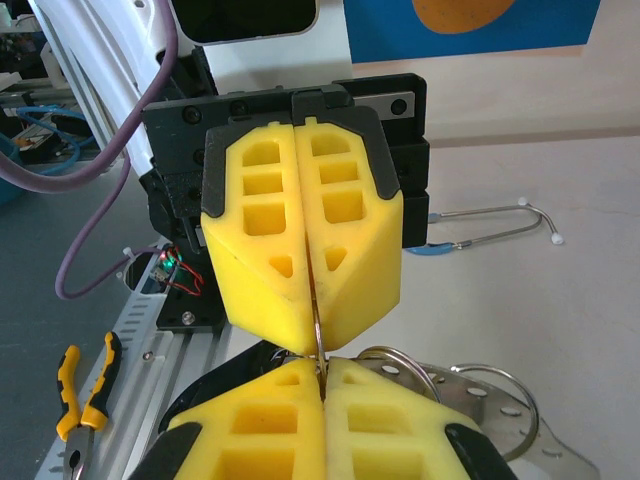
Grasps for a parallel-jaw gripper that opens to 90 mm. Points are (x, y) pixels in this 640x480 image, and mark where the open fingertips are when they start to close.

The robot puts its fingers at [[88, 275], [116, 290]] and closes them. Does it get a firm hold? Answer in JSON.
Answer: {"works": true}

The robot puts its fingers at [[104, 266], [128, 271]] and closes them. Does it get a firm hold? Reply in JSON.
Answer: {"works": true}

